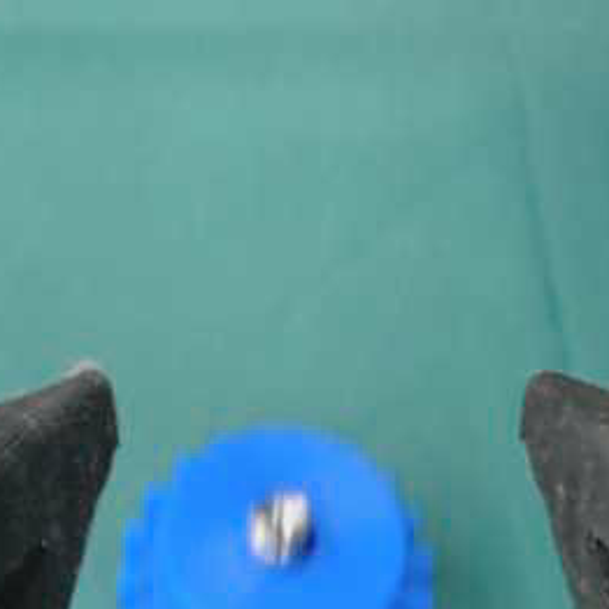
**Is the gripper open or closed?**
The gripper is open, with its two fingers spread apart.

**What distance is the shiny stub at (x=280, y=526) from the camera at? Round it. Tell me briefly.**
Approximately 29 centimeters.

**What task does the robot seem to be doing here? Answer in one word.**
Grasping

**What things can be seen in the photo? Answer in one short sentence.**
There is a blue gear-like part with a shiny metal piece at its centre, two dark gripper fingers, and a green surface.

